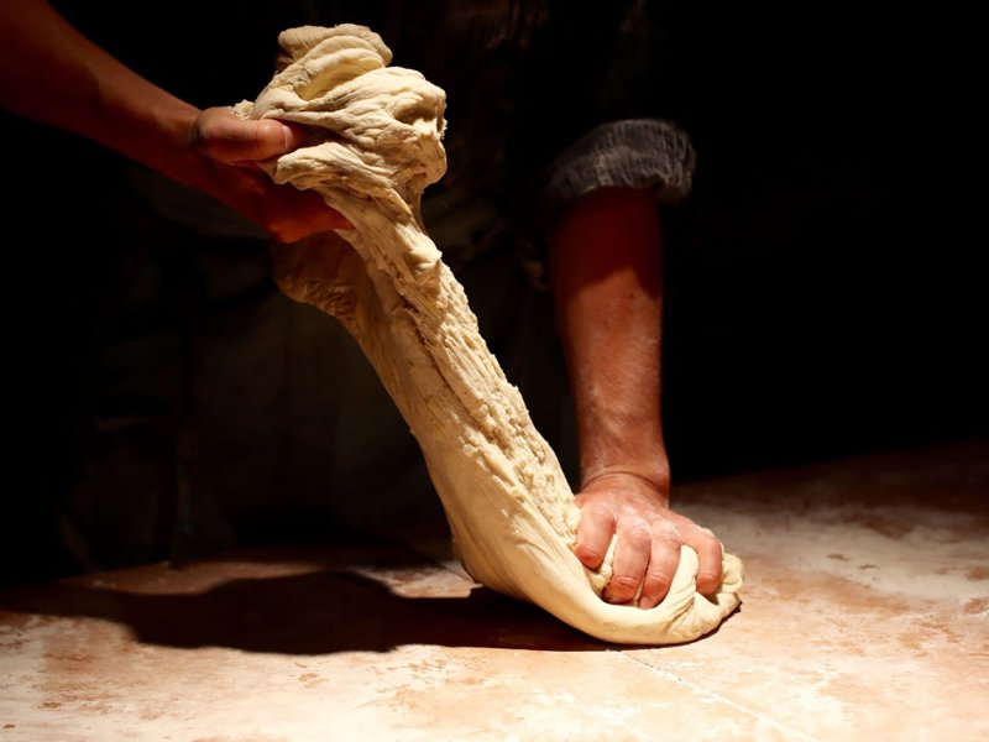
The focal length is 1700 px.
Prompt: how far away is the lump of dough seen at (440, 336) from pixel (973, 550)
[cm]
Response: Roughly 51.1 cm.

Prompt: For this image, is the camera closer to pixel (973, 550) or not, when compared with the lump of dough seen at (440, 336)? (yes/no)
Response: No.

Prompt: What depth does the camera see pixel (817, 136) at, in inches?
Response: Roughly 70.8 in.

